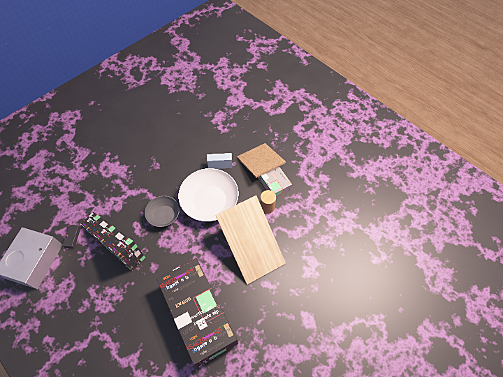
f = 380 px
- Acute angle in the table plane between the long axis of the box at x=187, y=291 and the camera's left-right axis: 61 degrees
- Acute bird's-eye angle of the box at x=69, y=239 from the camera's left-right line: 86 degrees
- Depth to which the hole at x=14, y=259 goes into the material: 0.3 cm
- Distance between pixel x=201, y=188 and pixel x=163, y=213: 11.5 cm
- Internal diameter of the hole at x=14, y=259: 3.9 cm
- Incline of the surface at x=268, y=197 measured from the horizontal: 0 degrees
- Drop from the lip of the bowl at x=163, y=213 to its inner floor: 2.2 cm
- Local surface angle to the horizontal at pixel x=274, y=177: 0 degrees
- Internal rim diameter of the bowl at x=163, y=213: 8.0 cm
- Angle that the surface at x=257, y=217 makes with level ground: 35 degrees
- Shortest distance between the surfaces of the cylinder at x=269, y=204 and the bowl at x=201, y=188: 5.4 cm
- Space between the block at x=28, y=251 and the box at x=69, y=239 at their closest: 0.7 cm
